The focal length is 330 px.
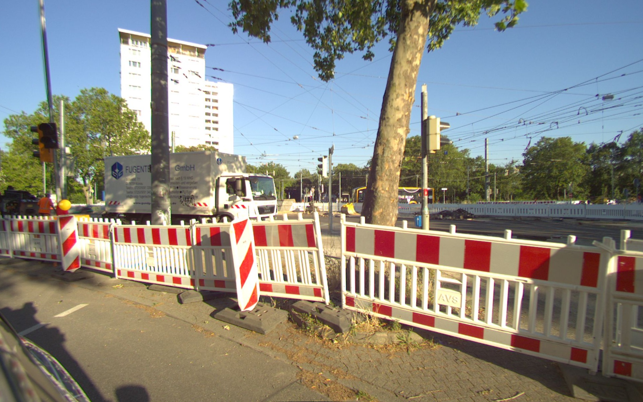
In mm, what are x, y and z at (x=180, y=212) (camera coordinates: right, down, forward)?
(-5649, 516, 13866)

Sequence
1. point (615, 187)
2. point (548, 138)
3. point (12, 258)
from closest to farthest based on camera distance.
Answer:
point (12, 258) < point (548, 138) < point (615, 187)

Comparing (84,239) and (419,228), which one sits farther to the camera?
(419,228)

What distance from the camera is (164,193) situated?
12.3m

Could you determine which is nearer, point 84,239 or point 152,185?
point 84,239

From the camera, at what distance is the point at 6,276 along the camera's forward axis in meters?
6.87

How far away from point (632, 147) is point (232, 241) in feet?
293

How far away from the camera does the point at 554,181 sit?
60879mm

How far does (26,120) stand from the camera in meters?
44.8

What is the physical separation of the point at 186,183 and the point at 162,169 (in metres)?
1.58

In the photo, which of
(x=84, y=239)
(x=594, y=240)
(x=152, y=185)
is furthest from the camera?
(x=152, y=185)

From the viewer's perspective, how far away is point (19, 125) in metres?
44.1

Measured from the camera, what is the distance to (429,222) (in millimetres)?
22038

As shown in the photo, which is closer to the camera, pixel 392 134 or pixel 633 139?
pixel 392 134

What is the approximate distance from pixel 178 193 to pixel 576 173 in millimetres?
68259

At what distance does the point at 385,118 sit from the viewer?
425 cm

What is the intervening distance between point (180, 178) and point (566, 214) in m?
25.7

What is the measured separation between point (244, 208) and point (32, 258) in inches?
259

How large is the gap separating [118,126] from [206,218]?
146 feet

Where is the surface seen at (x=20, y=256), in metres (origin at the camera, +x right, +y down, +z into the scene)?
(-6.79, 1.26, 7.67)

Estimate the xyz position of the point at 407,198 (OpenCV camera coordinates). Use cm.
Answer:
(1323, -19, 4860)

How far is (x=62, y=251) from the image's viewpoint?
6.32 m

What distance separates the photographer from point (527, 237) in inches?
517
